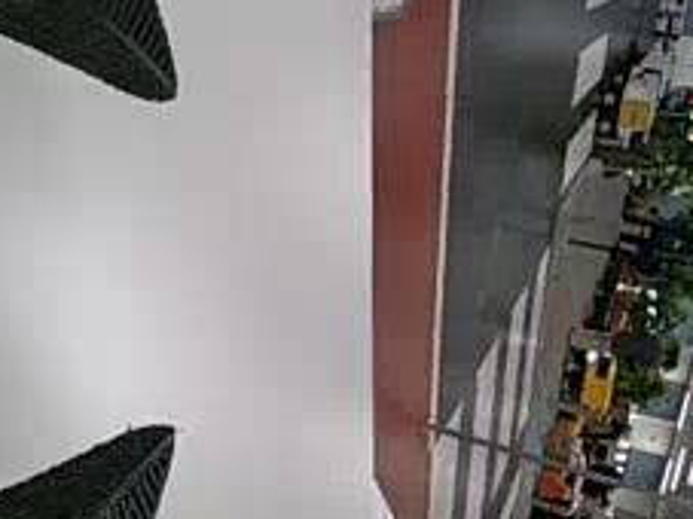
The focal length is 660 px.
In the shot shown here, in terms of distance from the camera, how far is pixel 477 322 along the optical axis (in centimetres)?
453.5

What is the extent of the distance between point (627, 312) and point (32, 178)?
11.58m

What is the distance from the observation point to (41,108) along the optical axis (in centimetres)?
29.0

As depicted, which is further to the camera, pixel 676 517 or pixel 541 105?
pixel 676 517

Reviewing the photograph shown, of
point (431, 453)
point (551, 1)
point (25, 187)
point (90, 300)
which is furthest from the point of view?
point (551, 1)

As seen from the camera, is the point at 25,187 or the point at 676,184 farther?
the point at 676,184

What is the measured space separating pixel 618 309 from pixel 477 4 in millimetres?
8789

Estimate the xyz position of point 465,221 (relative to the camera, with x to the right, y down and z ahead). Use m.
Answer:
(0.710, -0.225, 3.851)

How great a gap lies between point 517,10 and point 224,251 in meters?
3.97

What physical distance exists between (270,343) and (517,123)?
14.023ft

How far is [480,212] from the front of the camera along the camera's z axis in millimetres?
4066

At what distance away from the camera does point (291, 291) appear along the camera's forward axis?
1.641 ft

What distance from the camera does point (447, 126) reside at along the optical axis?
10.759ft

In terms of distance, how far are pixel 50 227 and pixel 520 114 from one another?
447.6cm

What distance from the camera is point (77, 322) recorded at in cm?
32.9

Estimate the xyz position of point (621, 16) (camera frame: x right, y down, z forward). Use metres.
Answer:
(3.423, -3.036, 7.844)

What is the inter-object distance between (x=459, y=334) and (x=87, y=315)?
3.96 m

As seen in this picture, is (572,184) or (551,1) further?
(572,184)

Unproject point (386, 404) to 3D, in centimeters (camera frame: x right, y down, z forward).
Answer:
(23.5, 82.0, 374.2)

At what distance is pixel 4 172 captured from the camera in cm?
28.1

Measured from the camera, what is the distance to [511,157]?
14.631 ft

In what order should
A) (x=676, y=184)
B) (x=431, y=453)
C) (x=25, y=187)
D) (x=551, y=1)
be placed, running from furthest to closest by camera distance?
1. (x=676, y=184)
2. (x=551, y=1)
3. (x=431, y=453)
4. (x=25, y=187)

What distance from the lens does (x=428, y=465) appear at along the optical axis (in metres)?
4.12
